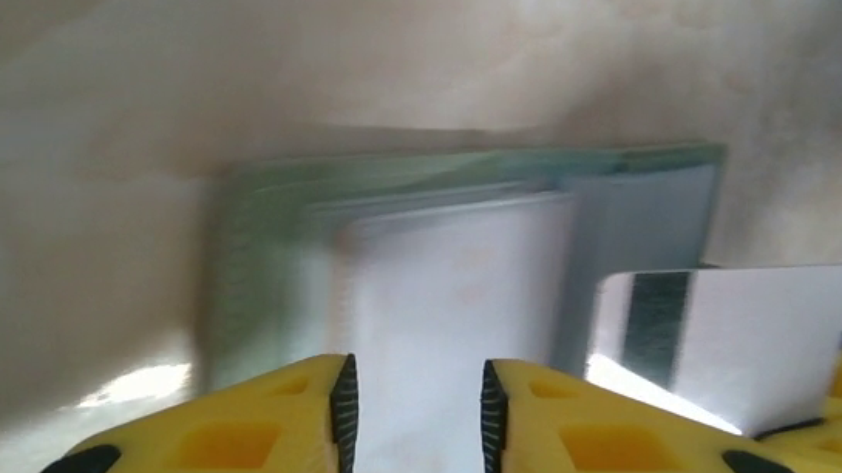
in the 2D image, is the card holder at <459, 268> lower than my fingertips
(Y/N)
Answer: N
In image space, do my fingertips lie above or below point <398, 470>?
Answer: above
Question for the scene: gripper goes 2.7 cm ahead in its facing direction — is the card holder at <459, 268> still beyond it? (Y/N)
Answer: Y
